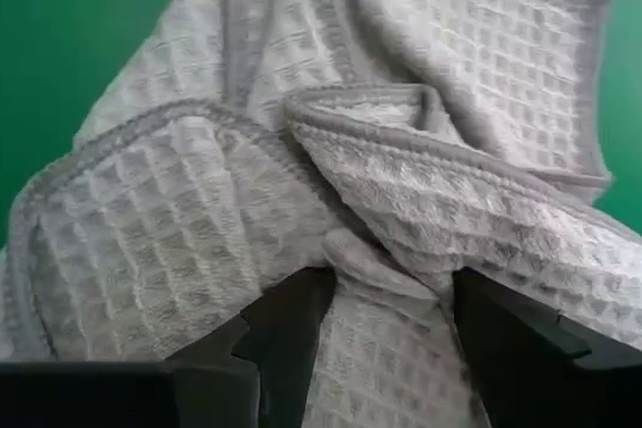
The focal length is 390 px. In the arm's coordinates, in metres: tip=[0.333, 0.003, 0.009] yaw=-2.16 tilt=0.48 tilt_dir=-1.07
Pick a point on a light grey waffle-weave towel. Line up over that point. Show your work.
Light grey waffle-weave towel: at (357, 178)
Going straight down, the gripper lands at: (387, 279)
Offset right in the picture ≈ -0.013 m
Offset up in the picture ≈ 0.025 m
Picture right, in the arm's axes = (cos(yaw), sin(yaw)) = (cos(-2.16), sin(-2.16)) = (-0.556, -0.831)
Picture up, in the arm's axes = (-sin(yaw), cos(yaw)) = (0.831, -0.556)
Move = offset right × picture right + offset up × picture up = -0.013 × (-0.556, -0.831) + 0.025 × (0.831, -0.556) = (0.028, -0.003) m
New position = tip + move = (0.333, 0.003) + (0.028, -0.003) = (0.361, 0.000) m
Length of the move = √(0.028² + (-0.003)²) = 0.028 m
Already lined up (within 0.02 m)? 0.028 ≥ 0.02, so no
